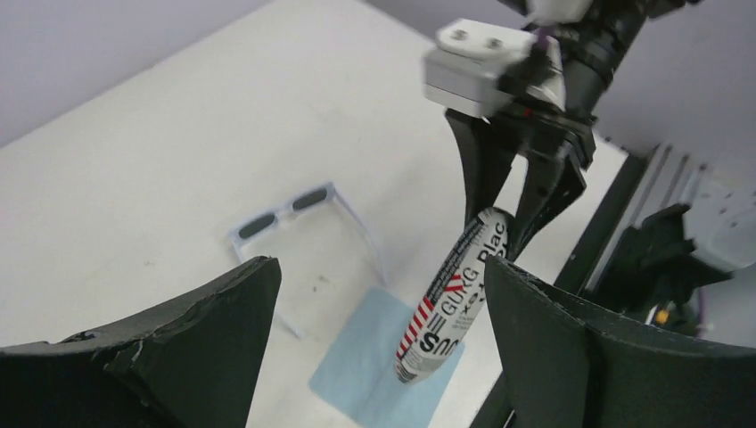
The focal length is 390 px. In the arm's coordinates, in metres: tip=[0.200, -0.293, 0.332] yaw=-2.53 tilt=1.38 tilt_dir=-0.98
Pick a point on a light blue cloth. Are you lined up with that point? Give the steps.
Light blue cloth: pixel (361, 374)
Where the gripper would land if lowered vertically: (349, 380)
Gap right in the picture ≈ 0.013 m
Gap up in the picture ≈ 0.007 m
Picture right, in the arm's axes = (cos(yaw), sin(yaw)) = (cos(-2.53), sin(-2.53)) = (-0.819, -0.574)
Picture up, in the arm's axes = (-sin(yaw), cos(yaw)) = (0.574, -0.819)
Move = gap right * picture right + gap up * picture up = 0.013 * (-0.819, -0.574) + 0.007 * (0.574, -0.819) = (-0.007, -0.013) m
Goal = tip + move = (0.200, -0.293) + (-0.007, -0.013) = (0.193, -0.306) m
Distance to move = sqrt((-0.007)^2 + (-0.013)^2) = 0.015 m
Lined up (within 0.02 m)? 0.015 < 0.02, so yes
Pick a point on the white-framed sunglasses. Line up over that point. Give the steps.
White-framed sunglasses: pixel (290, 212)
Where the gripper would land if lowered vertically: (349, 380)
Gap right in the picture ≈ -0.089 m
Gap up in the picture ≈ 0.204 m
Picture right, in the arm's axes = (cos(yaw), sin(yaw)) = (cos(-2.53), sin(-2.53)) = (-0.819, -0.574)
Picture up, in the arm's axes = (-sin(yaw), cos(yaw)) = (0.574, -0.819)
Move = gap right * picture right + gap up * picture up = -0.089 * (-0.819, -0.574) + 0.204 * (0.574, -0.819) = (0.190, -0.116) m
Goal = tip + move = (0.200, -0.293) + (0.190, -0.116) = (0.390, -0.409) m
Distance to move = sqrt(0.190^2 + (-0.116)^2) = 0.223 m
Already lined up (within 0.02 m)? 0.223 >= 0.02, so no
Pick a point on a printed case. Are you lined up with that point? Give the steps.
Printed case: pixel (447, 303)
Where the gripper would land if lowered vertically: (349, 380)
Gap right in the picture ≈ 0.063 m
Gap up in the picture ≈ 0.032 m
Picture right, in the arm's axes = (cos(yaw), sin(yaw)) = (cos(-2.53), sin(-2.53)) = (-0.819, -0.574)
Picture up, in the arm's axes = (-sin(yaw), cos(yaw)) = (0.574, -0.819)
Move = gap right * picture right + gap up * picture up = 0.063 * (-0.819, -0.574) + 0.032 * (0.574, -0.819) = (-0.033, -0.062) m
Goal = tip + move = (0.200, -0.293) + (-0.033, -0.062) = (0.167, -0.355) m
Distance to move = sqrt((-0.033)^2 + (-0.062)^2) = 0.070 m
Lined up (within 0.02 m)? 0.070 >= 0.02, so no
